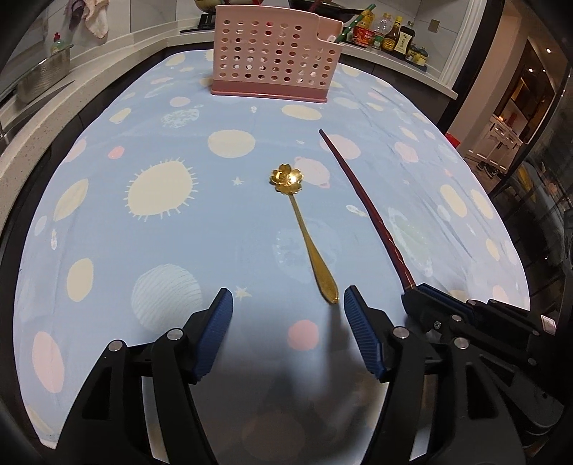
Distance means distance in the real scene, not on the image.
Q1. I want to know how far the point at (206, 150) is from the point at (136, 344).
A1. 17.6 centimeters

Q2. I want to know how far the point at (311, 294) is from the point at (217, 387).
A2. 8.2 centimeters

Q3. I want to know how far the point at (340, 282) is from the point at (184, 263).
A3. 10.4 centimeters

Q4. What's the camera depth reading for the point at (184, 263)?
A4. 13.2 centimeters

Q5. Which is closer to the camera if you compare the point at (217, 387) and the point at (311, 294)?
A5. the point at (217, 387)

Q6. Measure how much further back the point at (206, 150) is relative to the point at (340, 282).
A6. 5.0 centimeters

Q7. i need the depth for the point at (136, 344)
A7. 9.7 centimeters

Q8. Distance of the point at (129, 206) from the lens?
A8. 14.6 centimeters

